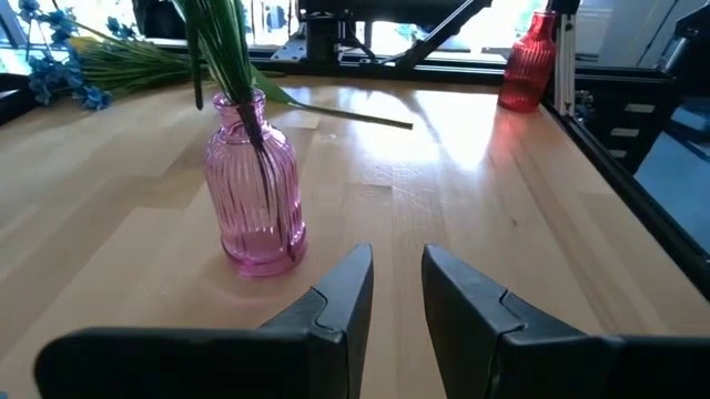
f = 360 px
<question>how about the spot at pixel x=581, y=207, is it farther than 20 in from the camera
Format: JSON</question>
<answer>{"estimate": false}</answer>
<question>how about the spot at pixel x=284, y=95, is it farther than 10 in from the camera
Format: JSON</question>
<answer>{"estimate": true}</answer>
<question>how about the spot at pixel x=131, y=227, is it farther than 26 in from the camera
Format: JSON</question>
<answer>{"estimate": false}</answer>
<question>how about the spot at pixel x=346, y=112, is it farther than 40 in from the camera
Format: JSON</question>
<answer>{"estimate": false}</answer>
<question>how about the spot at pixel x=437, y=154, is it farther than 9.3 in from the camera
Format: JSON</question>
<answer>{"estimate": true}</answer>
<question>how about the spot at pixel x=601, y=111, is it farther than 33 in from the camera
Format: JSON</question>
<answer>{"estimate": false}</answer>
